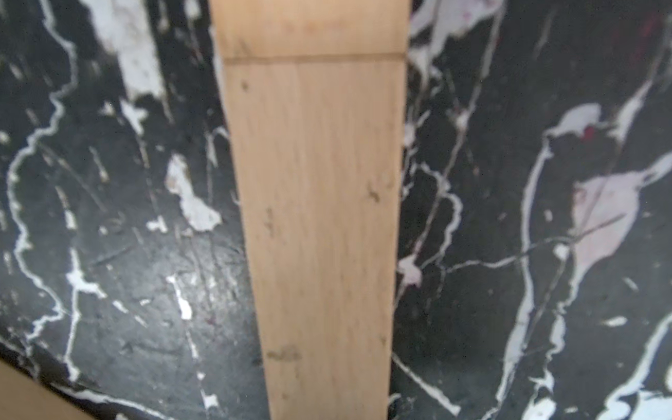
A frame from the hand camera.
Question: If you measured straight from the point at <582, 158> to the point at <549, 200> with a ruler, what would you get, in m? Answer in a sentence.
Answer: The estimated distance from the point at <549, 200> to the point at <582, 158> is 0.009 meters.

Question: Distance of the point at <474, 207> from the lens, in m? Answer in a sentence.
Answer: The point at <474, 207> is at a depth of 0.068 meters.

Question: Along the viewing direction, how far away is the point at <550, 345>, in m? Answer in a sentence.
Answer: Relative to the camera, the point at <550, 345> sits at a depth of 0.079 meters.

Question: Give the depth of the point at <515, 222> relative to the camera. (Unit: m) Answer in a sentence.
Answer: The distance from the camera to the point at <515, 222> is 0.069 meters.

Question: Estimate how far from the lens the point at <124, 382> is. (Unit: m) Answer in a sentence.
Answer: In camera coordinates, the point at <124, 382> has a depth of 0.084 meters.

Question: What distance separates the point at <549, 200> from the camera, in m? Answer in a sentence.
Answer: The depth of the point at <549, 200> is 0.068 meters.

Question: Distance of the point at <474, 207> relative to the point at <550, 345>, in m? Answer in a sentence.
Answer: The point at <474, 207> lies at a distance from the point at <550, 345> of about 0.041 meters.

